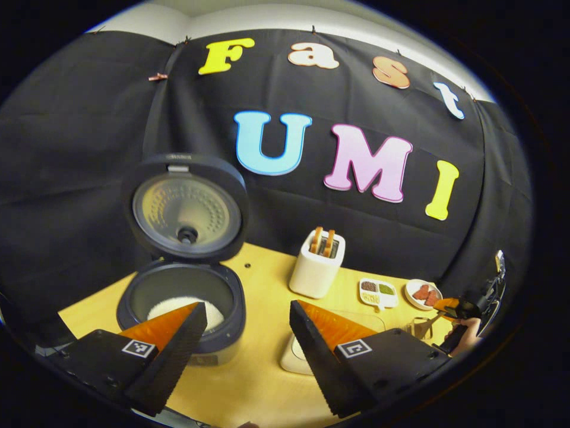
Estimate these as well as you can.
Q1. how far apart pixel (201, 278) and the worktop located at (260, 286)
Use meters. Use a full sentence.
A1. A string stretched from pixel (201, 278) to the worktop located at (260, 286) would measure 0.240 metres.

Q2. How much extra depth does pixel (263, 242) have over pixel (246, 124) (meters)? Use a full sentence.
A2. Depth-wise, pixel (263, 242) exceeds pixel (246, 124) by 0.143 metres.

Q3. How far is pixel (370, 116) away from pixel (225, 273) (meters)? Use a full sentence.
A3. A string stretched from pixel (370, 116) to pixel (225, 273) would measure 0.817 metres.

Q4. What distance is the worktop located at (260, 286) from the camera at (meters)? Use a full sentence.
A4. The worktop located at (260, 286) has a depth from the camera of 0.546 metres.

